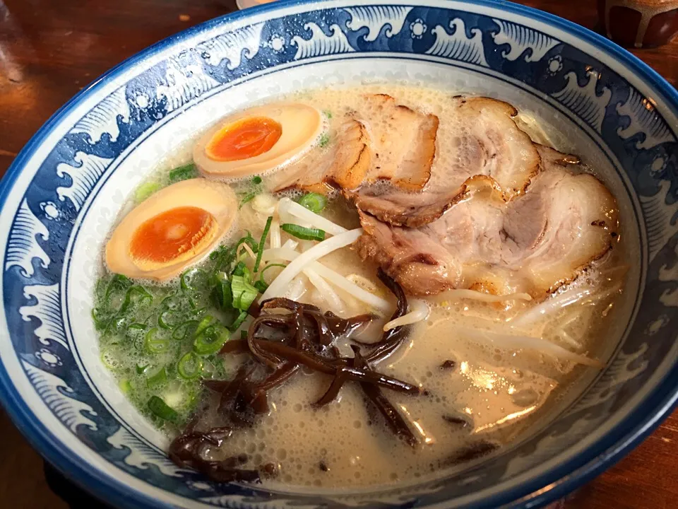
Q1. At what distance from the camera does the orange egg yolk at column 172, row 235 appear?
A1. 233 mm

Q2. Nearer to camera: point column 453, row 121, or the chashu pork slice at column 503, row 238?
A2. the chashu pork slice at column 503, row 238

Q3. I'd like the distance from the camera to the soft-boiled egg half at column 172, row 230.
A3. 235 mm

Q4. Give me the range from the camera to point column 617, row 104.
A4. 225 mm

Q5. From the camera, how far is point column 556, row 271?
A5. 211 mm

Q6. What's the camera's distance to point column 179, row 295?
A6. 225 mm

